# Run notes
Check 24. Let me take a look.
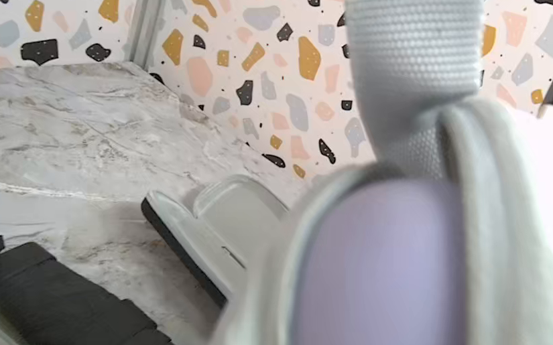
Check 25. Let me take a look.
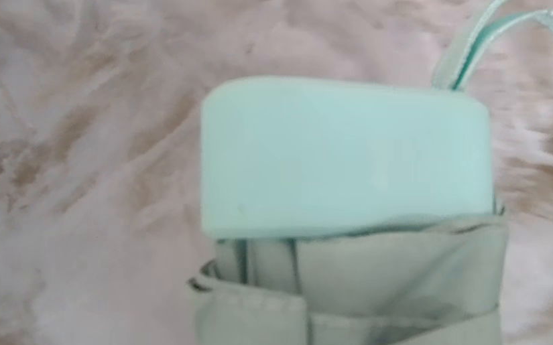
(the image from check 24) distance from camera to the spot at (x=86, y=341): 33.8 cm
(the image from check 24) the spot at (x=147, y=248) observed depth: 48.1 cm
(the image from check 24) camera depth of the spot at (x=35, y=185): 49.5 cm
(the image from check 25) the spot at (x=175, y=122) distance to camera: 14.9 cm
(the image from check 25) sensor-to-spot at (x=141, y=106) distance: 15.1 cm
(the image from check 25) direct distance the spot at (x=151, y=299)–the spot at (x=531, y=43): 14.1 cm
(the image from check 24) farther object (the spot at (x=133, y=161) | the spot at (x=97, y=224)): the spot at (x=133, y=161)
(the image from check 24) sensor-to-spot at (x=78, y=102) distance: 64.9 cm
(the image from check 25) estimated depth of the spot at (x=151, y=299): 14.4 cm
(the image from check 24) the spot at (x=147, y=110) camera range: 71.0 cm
